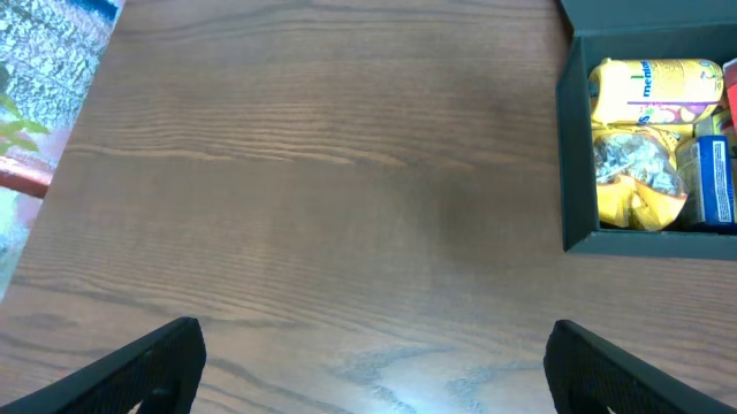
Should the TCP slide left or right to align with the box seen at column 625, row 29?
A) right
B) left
A
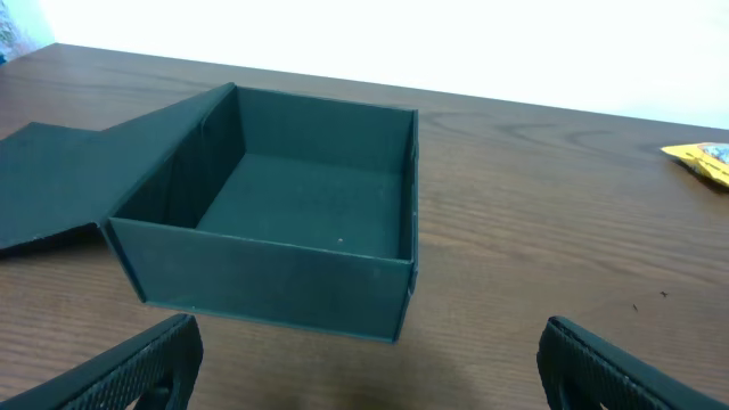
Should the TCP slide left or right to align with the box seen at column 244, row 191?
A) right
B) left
B
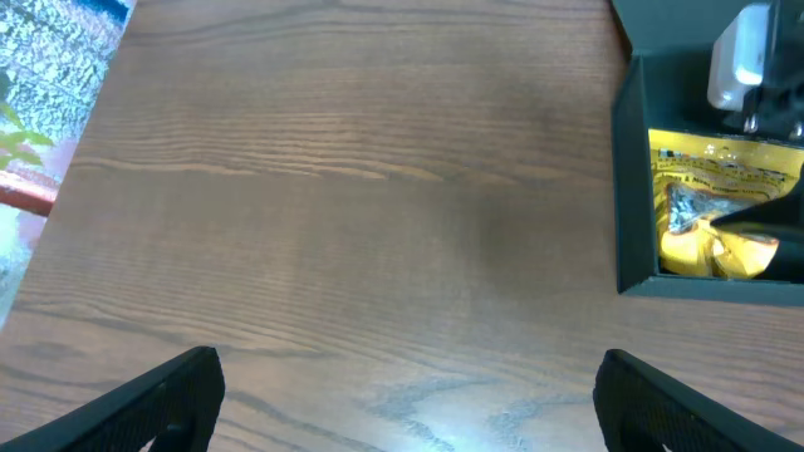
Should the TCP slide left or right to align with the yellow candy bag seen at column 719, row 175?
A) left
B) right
B
